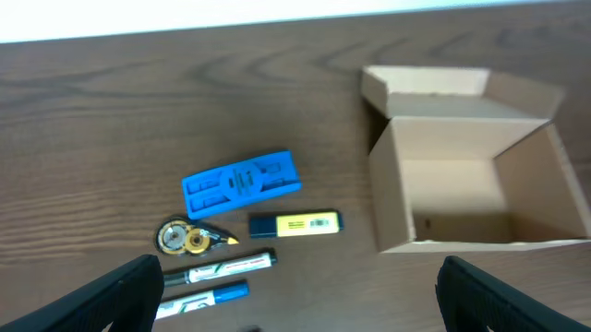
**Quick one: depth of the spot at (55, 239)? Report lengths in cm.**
Depth: 35.9cm.

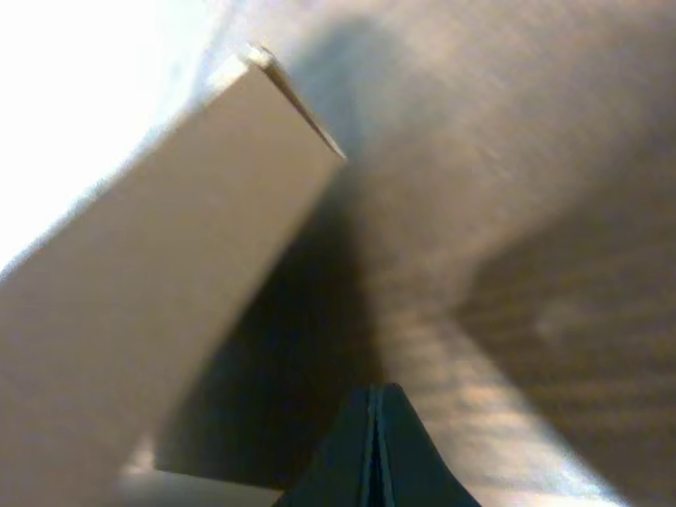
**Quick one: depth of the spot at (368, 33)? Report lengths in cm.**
Depth: 14.9cm.

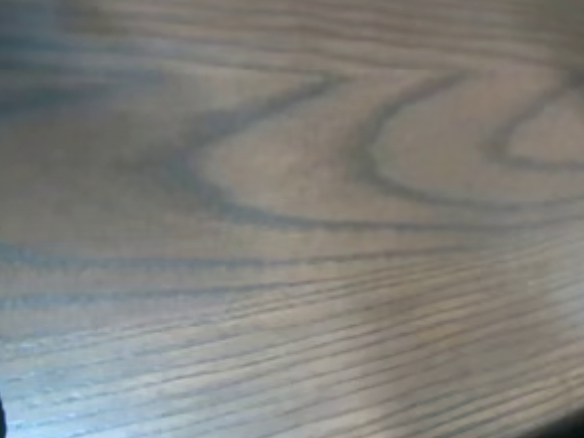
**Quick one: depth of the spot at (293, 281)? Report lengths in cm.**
Depth: 29.8cm.

